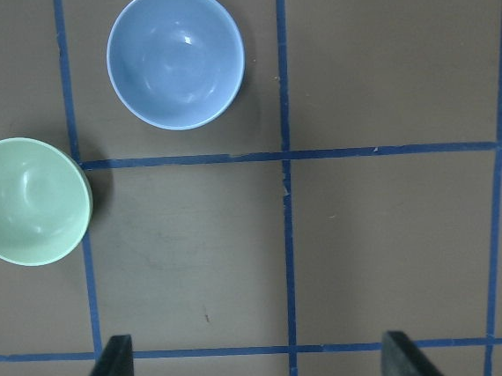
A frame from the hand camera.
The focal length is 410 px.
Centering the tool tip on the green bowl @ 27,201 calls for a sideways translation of 23.8 cm left.
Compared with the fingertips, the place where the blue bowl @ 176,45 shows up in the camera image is higher.
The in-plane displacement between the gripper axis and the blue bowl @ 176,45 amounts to 6.4 cm left and 18.7 cm up.
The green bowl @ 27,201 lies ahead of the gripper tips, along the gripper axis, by 31.1 cm.
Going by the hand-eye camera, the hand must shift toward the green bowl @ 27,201 up.
